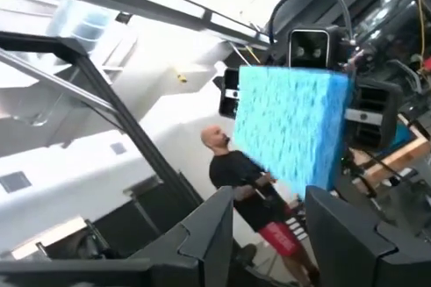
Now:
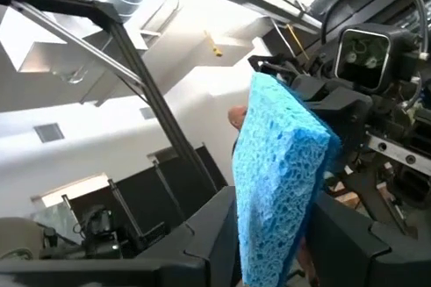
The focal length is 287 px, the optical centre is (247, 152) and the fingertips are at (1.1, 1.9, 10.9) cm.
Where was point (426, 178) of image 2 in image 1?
[377, 130]
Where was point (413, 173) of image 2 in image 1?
[367, 130]
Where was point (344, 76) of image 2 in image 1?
[297, 65]
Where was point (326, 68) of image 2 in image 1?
[278, 64]
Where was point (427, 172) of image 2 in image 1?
[377, 123]
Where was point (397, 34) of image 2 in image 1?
[332, 29]
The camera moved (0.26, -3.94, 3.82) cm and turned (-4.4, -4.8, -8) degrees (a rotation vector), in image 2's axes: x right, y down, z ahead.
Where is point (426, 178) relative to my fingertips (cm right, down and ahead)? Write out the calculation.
In image 1: (377, 130)
Lens distortion: small
Without the rotation = (377, 130) rotated by (4.4, 4.8, 8) degrees = (412, 127)
Parallax in y = 127 − 178 = -51 px
Pixels from centre = 127 − 152 = -25 px
Depth = (focal length × move down − pixels from centre × move ahead) / parallax = (287 × (-3.94) − (-25) × 3.82) / (-51) = (-1130.78 − (-95.5)) / (-51) = -1035.28 / (-51) = 20.3 cm
Right of the camera = (x − centre x) × depth / focal length = (426 − 247) × 20.3 / 287 = 12.7 cm
Down from the camera = (y − centre y) × depth / focal length = (178 − 152) × 20.3 / 287 = 1.8 cm
From the fingertips = (right, down, depth) − fingertips = (12.7, 1.8, 20.3) − (1.1, 1.9, 10.9) = (11.6, -0.1, 9.4) cm
Between the fingers? no
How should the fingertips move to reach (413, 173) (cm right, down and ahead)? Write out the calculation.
In image 1: (367, 130)
Lens distortion: small
Without the rotation = (367, 130) rotated by (4.4, 4.8, 8) degrees = (401, 126)
Parallax in y = 126 − 173 = -47 px
Pixels from centre = 126 − 152 = -26 px
Depth = (focal length × move down − pixels from centre × move ahead) / parallax = (287 × (-3.94) − (-26) × 3.82) / (-47) = (-1130.78 − (-99.32)) / (-47) = -1031.46 / (-47) = 21.9 cm
Right of the camera = (x − centre x) × depth / focal length = (413 − 247) × 21.9 / 287 = 12.7 cm
Down from the camera = (y − centre y) × depth / focal length = (173 − 152) × 21.9 / 287 = 1.6 cm
From the fingertips = (right, down, depth) − fingertips = (12.7, 1.6, 21.9) − (1.1, 1.9, 10.9) = (11.6, -0.3, 11.0) cm
Between the fingers? no
